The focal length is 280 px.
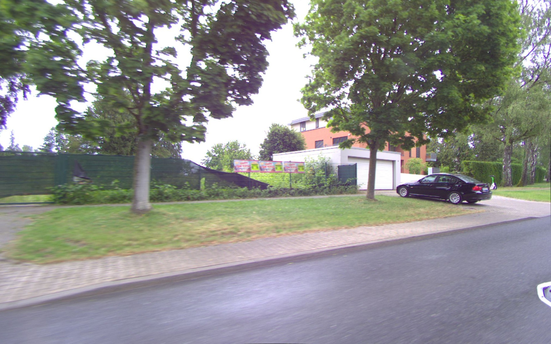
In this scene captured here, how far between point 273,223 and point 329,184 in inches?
403

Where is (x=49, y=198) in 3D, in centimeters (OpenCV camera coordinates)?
(-832, 85, 1030)

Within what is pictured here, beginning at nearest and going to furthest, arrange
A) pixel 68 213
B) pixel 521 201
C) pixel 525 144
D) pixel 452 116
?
pixel 68 213, pixel 452 116, pixel 521 201, pixel 525 144

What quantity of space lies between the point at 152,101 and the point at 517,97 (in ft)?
81.2

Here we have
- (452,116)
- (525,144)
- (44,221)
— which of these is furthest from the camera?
(525,144)

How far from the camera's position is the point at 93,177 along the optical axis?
1104 cm

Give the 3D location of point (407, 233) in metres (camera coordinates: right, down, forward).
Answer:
(3.08, 1.35, 6.72)

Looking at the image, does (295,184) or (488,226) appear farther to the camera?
(295,184)

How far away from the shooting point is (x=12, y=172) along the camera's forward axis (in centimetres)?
988

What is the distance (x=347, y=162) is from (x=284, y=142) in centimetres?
947

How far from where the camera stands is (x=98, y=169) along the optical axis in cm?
1113

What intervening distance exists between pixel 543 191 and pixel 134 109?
76.4 feet

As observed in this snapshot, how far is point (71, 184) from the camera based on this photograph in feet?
34.0

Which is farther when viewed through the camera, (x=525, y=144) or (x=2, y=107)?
(x=525, y=144)

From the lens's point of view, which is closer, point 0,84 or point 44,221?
point 44,221

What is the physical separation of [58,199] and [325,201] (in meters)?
10.1

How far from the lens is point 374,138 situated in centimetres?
1283

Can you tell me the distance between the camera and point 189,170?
12998 mm

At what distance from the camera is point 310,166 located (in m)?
20.4

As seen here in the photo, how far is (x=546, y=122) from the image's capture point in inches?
774

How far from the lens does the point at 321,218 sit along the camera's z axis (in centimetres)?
825

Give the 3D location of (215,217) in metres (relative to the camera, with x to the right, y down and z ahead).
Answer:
(-1.70, 1.14, 7.72)

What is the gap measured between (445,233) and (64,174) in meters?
12.8
